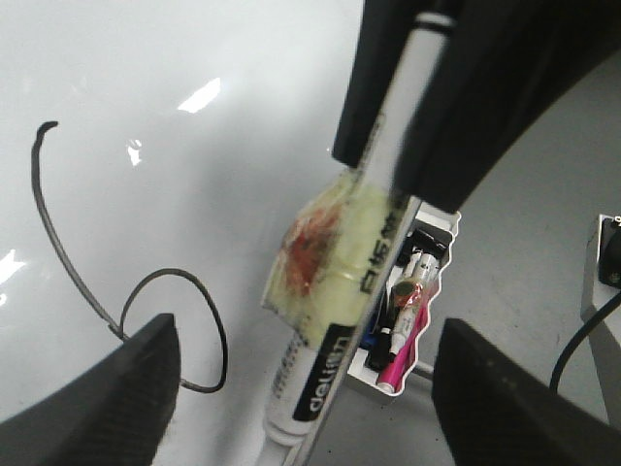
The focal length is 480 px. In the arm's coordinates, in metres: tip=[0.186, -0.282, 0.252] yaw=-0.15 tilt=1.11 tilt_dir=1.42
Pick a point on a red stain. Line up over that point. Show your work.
Red stain: pixel (309, 254)
Going straight down, the gripper lands at: (309, 349)
Error right in the picture ≈ -0.001 m
Error up in the picture ≈ 0.013 m
Picture right, in the arm's axes = (cos(yaw), sin(yaw)) = (cos(-0.15), sin(-0.15)) = (0.989, -0.149)
Picture up, in the arm's axes = (-sin(yaw), cos(yaw)) = (0.149, 0.989)
Move = error right × picture right + error up × picture up = -0.001 × (0.989, -0.149) + 0.013 × (0.149, 0.989) = (0.001, 0.013) m
New position = tip + move = (0.186, -0.282) + (0.001, 0.013) = (0.187, -0.269) m
Length of the move = √(0.001² + 0.013²) = 0.013 m
Lined up to begin with (within 0.02 m)? 0.013 < 0.02, so yes
